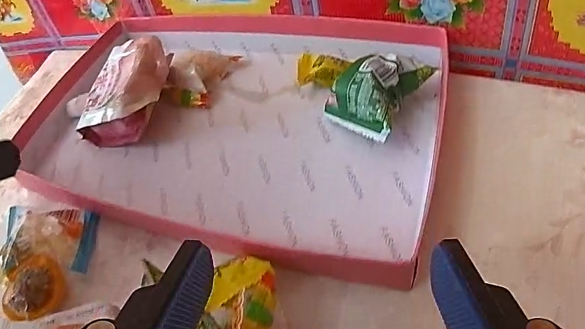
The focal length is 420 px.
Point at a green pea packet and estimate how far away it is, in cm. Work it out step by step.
Pixel: (370, 90)
Edge pixels: (347, 128), (400, 56)
Size in the image = sqrt((400 - 347)^2 + (128 - 56)^2) = 89 px
True size ≈ 5.1 cm
Distance from the camera = focal length * true size / size in the image = 420 * 5.1 / 89 = 24.1 cm
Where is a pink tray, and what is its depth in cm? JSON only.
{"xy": [252, 173], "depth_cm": 23.9}
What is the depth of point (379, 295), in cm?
18.2
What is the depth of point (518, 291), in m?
0.172
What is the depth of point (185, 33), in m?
0.330
